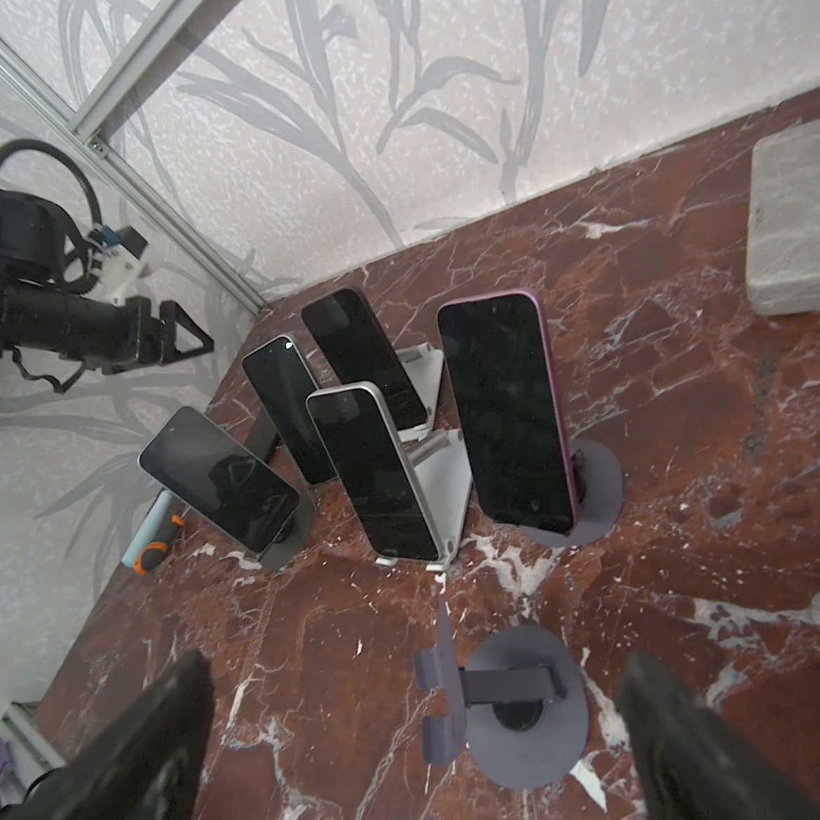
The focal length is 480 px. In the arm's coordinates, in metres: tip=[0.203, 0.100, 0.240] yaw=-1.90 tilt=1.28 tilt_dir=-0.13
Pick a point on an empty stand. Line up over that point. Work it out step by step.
Empty stand: at (519, 696)
Spot straight below the gripper: (684, 800)
Offset right in the image ≈ -0.067 m
Offset up in the image ≈ 0.045 m
Image right, in the arm's axes = (cos(yaw), sin(yaw)) = (cos(-1.90), sin(-1.90)) = (-0.323, -0.946)
Image up, in the arm's axes = (-sin(yaw), cos(yaw)) = (0.946, -0.323)
Move = offset right × image right + offset up × image up = -0.067 × (-0.323, -0.946) + 0.045 × (0.946, -0.323) = (0.064, 0.049) m
Goal = tip + move = (0.203, 0.100) + (0.064, 0.049) = (0.267, 0.149) m
Distance to move = √(0.064² + 0.049²) = 0.081 m
Lined up before moving (within 0.02 m)? 0.081 ≥ 0.02, so no
